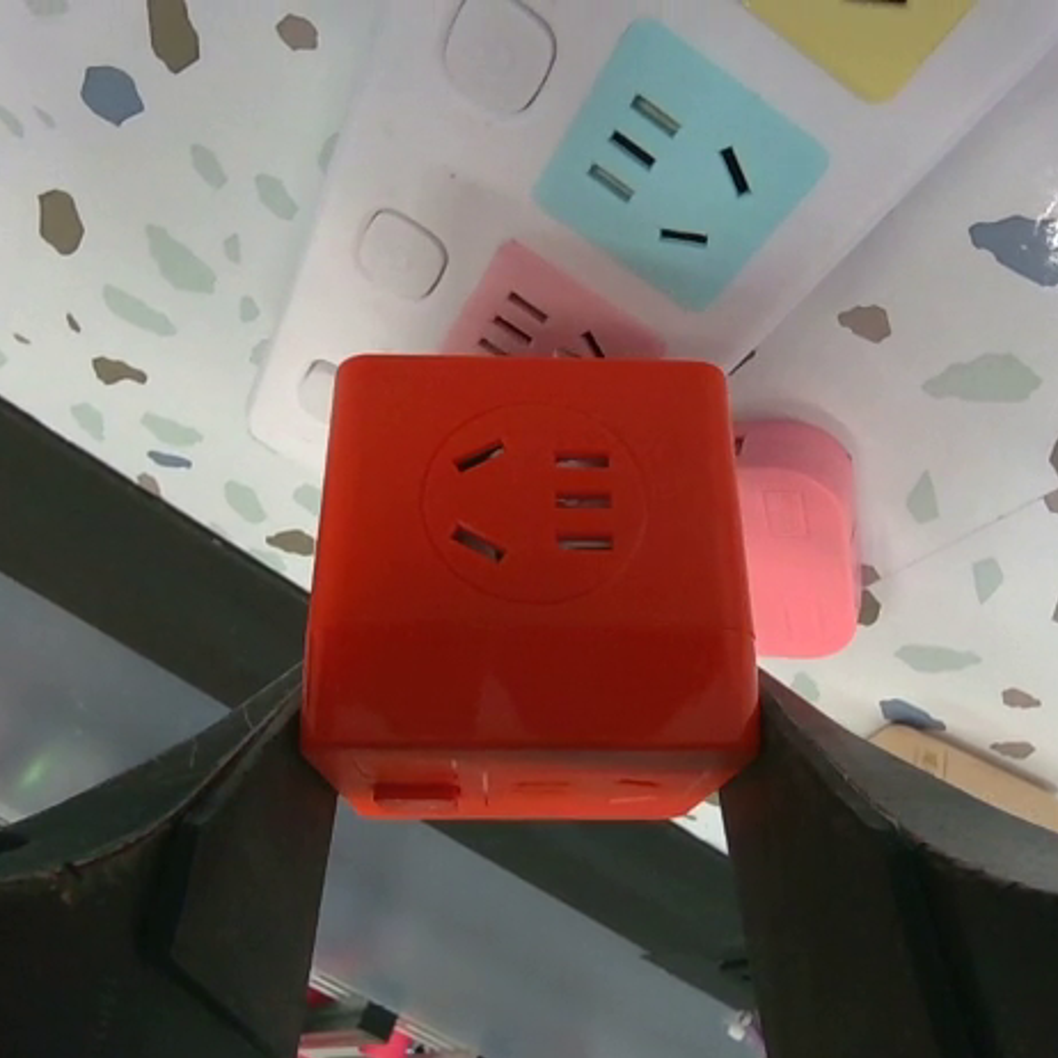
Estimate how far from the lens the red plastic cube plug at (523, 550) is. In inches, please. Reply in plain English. From the viewpoint of this photo, the red plastic cube plug at (523, 550) is 4.8 in away.
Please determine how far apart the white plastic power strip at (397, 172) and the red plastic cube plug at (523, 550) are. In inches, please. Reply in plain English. Measured point to point, the white plastic power strip at (397, 172) and the red plastic cube plug at (523, 550) are 2.8 in apart.
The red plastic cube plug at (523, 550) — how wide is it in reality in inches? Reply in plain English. The width of the red plastic cube plug at (523, 550) is 2.3 in.
